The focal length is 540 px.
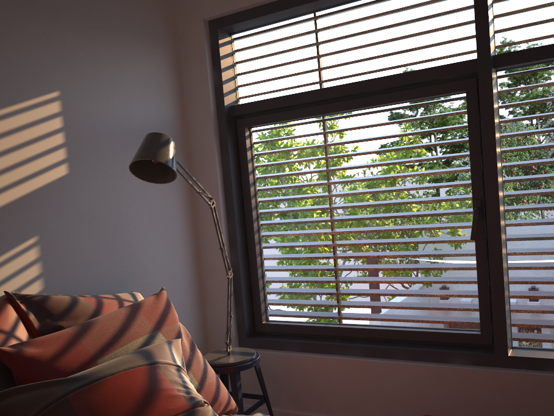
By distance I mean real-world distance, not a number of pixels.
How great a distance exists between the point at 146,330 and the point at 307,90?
5.42 ft

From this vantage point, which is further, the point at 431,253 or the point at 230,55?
the point at 230,55

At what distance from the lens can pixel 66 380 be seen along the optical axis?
5.29ft

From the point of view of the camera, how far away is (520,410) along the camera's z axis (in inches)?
94.5

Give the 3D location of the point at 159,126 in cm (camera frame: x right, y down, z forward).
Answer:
(-66, -45, 307)

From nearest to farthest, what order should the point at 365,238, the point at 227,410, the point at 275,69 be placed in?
1. the point at 227,410
2. the point at 365,238
3. the point at 275,69

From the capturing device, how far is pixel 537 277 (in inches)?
98.1

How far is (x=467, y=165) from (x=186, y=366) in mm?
1627

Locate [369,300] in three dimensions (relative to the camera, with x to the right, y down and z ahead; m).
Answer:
(0.51, 0.51, 2.93)

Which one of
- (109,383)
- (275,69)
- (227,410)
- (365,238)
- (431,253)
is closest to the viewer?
(109,383)

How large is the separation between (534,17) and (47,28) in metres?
2.19

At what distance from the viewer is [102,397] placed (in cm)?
153

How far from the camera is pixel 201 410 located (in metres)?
1.56

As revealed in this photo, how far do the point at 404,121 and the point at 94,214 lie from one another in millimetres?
1615

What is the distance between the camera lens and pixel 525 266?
252 cm

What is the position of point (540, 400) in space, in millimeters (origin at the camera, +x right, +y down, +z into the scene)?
(1183, 861, 2352)

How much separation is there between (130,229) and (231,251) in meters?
0.65

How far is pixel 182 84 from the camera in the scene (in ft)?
10.7

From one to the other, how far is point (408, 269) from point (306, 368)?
79 centimetres

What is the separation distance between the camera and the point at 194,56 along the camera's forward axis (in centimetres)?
321

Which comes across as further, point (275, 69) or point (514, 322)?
point (275, 69)

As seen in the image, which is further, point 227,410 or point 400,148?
point 400,148

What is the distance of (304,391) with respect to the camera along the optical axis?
2.98 m
